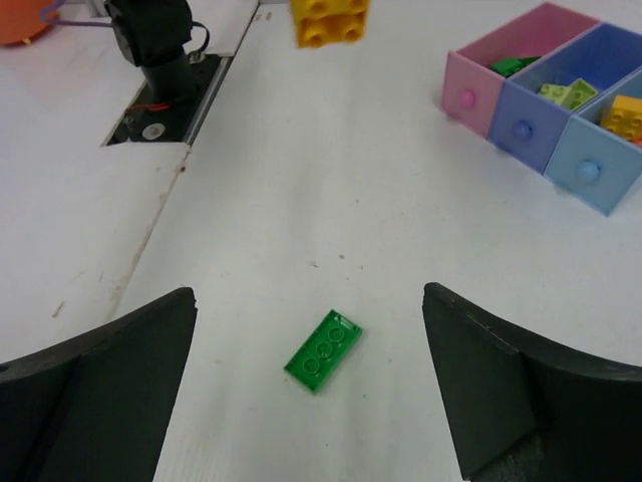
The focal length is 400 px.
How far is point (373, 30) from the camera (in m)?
0.61
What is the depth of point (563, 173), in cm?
38.8
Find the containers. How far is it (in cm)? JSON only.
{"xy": [522, 76], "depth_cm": 40.0}
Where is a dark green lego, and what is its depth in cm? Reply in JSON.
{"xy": [322, 349], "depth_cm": 32.4}
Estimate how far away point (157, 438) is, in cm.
11.6
